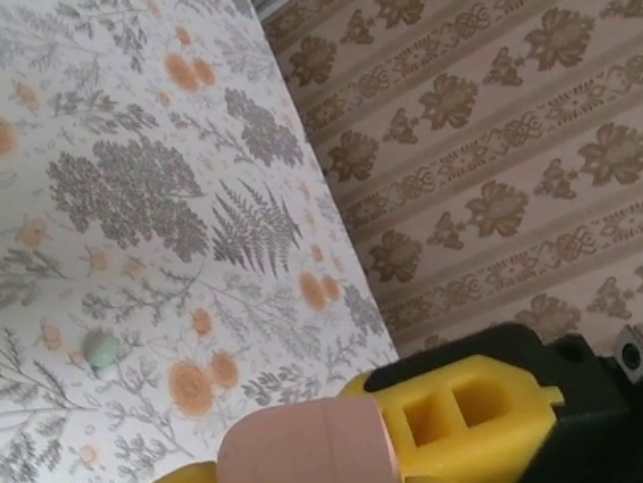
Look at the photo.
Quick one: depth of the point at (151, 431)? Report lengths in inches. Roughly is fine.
14 inches

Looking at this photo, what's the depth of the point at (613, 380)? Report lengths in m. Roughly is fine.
0.14 metres

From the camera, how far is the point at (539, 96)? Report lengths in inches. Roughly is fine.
28 inches

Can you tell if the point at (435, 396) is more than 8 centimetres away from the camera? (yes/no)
Yes

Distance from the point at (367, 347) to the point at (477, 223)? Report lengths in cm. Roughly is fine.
20 centimetres

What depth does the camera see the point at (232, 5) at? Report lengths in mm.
743 millimetres

